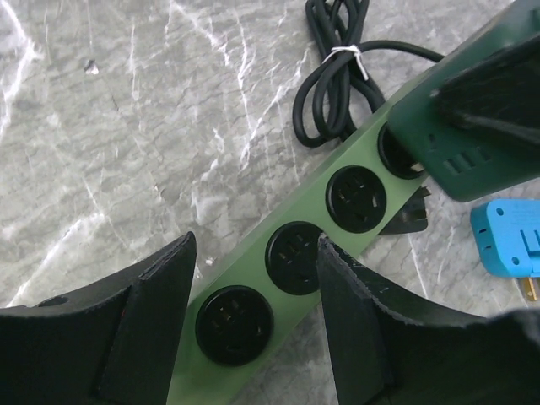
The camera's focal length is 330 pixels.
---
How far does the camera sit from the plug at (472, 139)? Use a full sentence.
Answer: The distance from the camera to the plug at (472, 139) comes out to 5 inches.
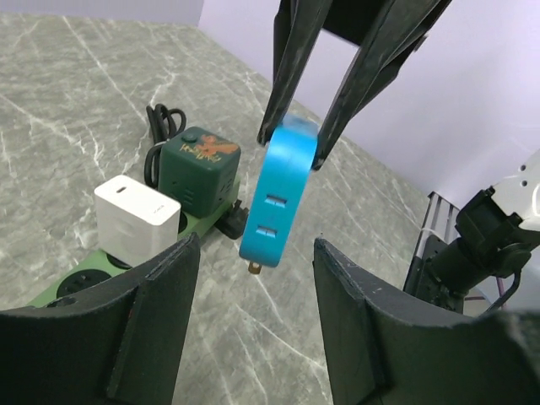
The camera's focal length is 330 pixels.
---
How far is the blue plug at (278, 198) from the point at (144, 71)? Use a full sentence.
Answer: Taking depth into account, the blue plug at (278, 198) and the point at (144, 71) are 21 inches apart.
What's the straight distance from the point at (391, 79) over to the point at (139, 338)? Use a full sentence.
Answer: The Euclidean distance from the point at (391, 79) to the point at (139, 338) measures 6 inches.
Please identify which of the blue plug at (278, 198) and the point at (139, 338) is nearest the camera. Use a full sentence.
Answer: Between the blue plug at (278, 198) and the point at (139, 338), the lens is nearest to the point at (139, 338).
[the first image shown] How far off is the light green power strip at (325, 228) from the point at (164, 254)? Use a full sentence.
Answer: The distance from the point at (164, 254) to the light green power strip at (325, 228) is 3 inches.
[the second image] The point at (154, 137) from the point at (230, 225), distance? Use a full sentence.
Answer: The real-world distance between the point at (154, 137) and the point at (230, 225) is approximately 6 inches.
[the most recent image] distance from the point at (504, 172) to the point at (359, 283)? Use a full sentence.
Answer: distance from the point at (504, 172) to the point at (359, 283) is roughly 28 inches
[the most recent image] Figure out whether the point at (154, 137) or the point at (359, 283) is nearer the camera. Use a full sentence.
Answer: For the point at (359, 283) versus the point at (154, 137), closer to the camera is the point at (359, 283).
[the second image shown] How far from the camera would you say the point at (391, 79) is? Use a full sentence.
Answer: The camera depth at the point at (391, 79) is 6 inches.
